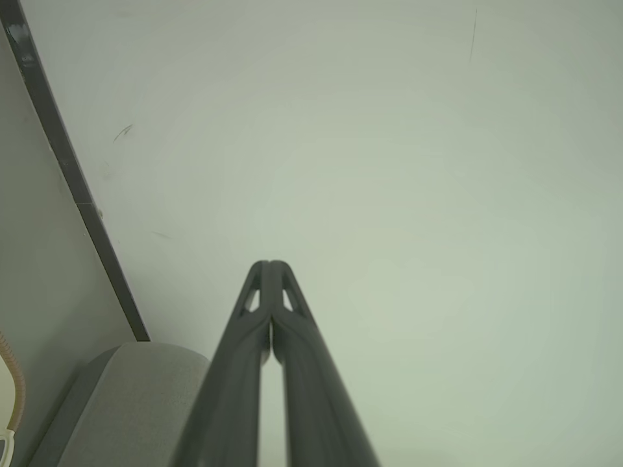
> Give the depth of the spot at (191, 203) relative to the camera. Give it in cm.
It's roughly 60.6 centimeters from the lens.
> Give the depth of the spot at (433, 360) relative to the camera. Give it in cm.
It's roughly 77.2 centimeters from the lens.
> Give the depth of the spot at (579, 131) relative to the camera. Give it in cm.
It's roughly 54.8 centimeters from the lens.
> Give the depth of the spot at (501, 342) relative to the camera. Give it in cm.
It's roughly 73.8 centimeters from the lens.
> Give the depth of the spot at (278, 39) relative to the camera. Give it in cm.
It's roughly 50.0 centimeters from the lens.
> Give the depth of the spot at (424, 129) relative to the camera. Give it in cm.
It's roughly 54.8 centimeters from the lens.
